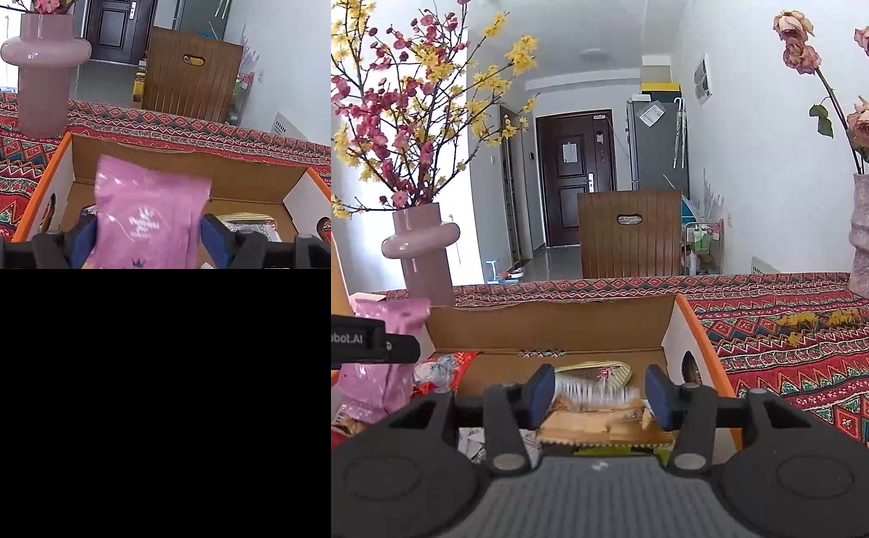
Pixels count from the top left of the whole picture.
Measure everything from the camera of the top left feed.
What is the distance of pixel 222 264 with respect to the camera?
9.9cm

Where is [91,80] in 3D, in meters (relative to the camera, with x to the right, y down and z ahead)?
(-0.973, -0.725, 3.454)

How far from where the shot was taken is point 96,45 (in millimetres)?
4439

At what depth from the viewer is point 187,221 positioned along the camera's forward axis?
13.4 cm

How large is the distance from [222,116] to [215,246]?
3.565ft

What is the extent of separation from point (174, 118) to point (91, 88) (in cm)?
275.3

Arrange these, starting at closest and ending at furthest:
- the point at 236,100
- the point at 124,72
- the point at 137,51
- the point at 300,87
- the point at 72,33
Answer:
the point at 72,33, the point at 300,87, the point at 236,100, the point at 124,72, the point at 137,51

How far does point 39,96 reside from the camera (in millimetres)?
390

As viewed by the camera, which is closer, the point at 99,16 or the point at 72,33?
the point at 72,33

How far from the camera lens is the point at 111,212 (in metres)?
0.133

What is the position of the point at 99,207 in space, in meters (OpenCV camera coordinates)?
(-0.034, 0.038, 0.135)

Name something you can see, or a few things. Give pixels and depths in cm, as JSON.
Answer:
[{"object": "pink snack packet", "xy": [150, 230], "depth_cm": 12.8}, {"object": "open cardboard box", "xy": [45, 187], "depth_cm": 20.7}]

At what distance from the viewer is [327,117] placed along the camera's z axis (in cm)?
107.2

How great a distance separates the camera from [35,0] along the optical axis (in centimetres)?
31.8

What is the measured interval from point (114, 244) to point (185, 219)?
3.8cm

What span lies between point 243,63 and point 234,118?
19.13 inches

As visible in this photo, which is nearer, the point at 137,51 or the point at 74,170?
the point at 74,170

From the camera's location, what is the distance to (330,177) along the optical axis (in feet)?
1.632
